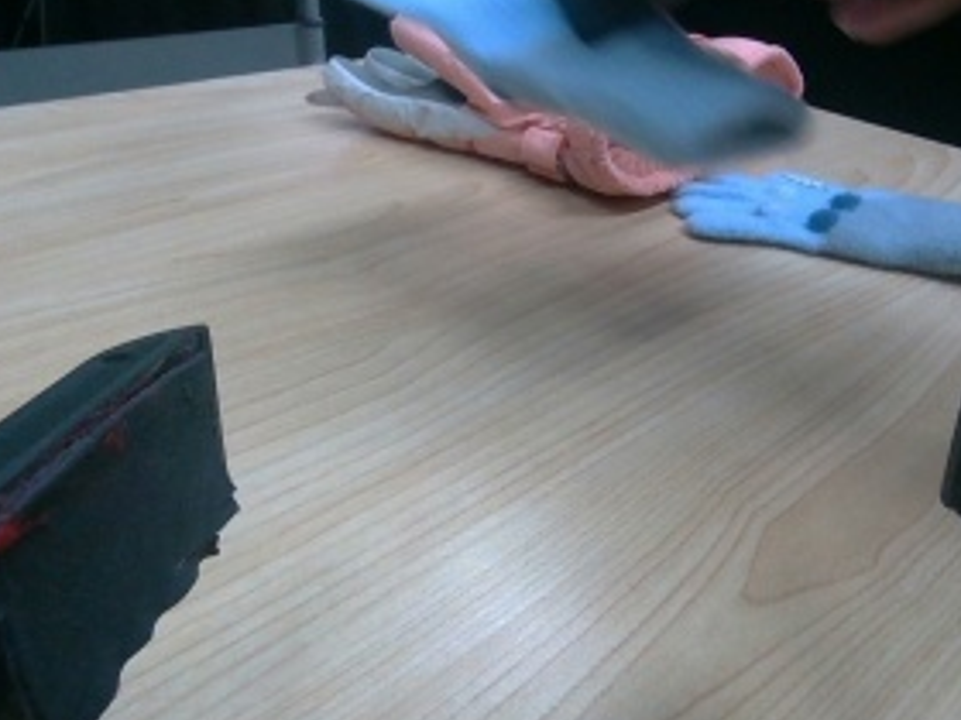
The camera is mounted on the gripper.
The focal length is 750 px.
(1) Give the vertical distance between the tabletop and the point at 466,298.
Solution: Its height is 0.0 centimeters.
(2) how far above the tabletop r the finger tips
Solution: I'd estimate 6.5 centimeters.
